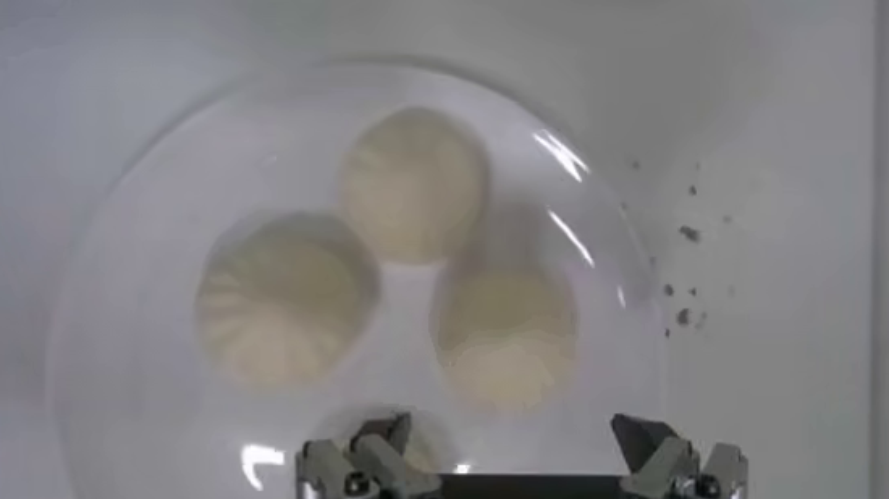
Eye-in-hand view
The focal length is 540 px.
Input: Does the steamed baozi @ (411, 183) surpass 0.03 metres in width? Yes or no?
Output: yes
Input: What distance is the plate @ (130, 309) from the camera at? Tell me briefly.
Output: The plate @ (130, 309) appears at a camera distance of 0.264 metres.
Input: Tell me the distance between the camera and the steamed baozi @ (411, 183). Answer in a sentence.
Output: The image puts the steamed baozi @ (411, 183) at a depth of 0.304 metres.
